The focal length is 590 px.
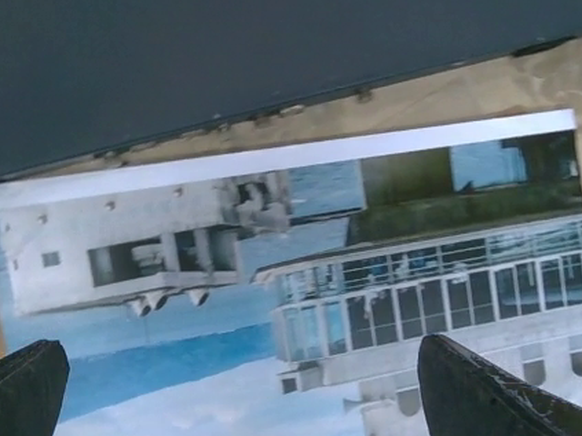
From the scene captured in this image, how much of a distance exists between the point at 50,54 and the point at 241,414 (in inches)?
9.52

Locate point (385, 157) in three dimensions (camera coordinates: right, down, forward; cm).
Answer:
(6.3, -4.0, 40.1)

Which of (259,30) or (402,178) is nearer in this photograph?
(259,30)

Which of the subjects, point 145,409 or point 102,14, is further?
point 145,409

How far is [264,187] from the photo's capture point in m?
0.38

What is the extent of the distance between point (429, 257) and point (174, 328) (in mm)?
177

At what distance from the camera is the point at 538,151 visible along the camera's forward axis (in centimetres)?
42.6

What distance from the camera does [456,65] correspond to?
1.263ft

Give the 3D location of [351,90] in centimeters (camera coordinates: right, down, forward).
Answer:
(3.6, -7.8, 36.7)

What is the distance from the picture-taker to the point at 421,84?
1.355 feet

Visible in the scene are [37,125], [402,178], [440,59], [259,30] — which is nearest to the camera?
[37,125]

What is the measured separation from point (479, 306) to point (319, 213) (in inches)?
5.18

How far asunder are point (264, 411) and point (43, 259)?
168 millimetres

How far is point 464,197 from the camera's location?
41.2 centimetres

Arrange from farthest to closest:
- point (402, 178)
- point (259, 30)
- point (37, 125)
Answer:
point (402, 178)
point (259, 30)
point (37, 125)

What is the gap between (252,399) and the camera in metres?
0.38

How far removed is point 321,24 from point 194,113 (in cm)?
9.2

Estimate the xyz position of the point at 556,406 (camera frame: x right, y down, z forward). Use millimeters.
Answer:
(44, 31, 97)

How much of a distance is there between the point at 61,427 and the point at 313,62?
10.46 inches

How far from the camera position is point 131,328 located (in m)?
0.36

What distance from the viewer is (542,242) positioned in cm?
42.5

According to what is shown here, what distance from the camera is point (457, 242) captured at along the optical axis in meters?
0.41

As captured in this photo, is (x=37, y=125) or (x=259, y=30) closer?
(x=37, y=125)
